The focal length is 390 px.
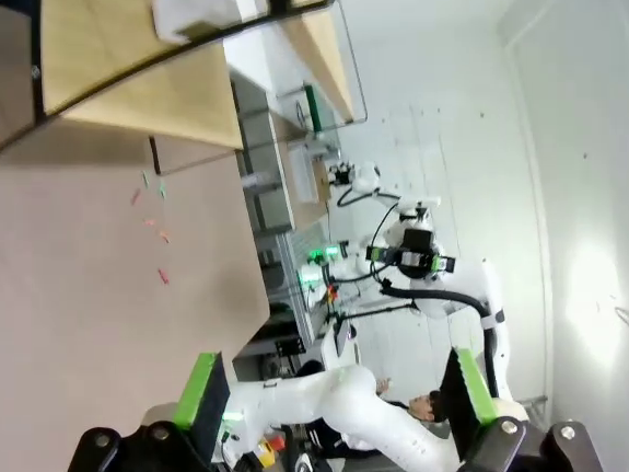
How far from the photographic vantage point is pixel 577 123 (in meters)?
2.31

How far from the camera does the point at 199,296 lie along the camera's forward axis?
723 millimetres

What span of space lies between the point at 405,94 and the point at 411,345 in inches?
96.05

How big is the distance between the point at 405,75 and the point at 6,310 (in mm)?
3797

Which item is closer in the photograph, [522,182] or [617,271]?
[617,271]

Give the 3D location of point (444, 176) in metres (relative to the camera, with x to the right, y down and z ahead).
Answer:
(1.213, -0.562, 3.539)

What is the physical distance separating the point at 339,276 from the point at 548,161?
2197 millimetres

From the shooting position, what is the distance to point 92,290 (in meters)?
0.45

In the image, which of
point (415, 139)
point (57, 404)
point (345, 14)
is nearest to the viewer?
point (57, 404)

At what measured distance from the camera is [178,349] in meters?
0.61

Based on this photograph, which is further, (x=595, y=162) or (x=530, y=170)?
(x=530, y=170)

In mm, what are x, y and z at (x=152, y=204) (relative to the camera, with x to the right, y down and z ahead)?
(-270, -55, 623)

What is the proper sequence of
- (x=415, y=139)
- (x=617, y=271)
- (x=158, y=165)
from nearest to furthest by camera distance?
(x=158, y=165)
(x=617, y=271)
(x=415, y=139)

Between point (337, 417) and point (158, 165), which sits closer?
point (158, 165)

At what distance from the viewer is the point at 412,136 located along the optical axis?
357.9 centimetres

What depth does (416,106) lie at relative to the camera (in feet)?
11.63

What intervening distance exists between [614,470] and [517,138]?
2986mm

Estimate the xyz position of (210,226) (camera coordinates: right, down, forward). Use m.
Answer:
(-0.222, -0.022, 0.825)

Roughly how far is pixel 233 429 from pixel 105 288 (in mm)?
566

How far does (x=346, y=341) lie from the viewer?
274.3 cm

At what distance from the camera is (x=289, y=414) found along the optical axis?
858 millimetres

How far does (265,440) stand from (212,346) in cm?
45.3

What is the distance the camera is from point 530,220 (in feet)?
10.92
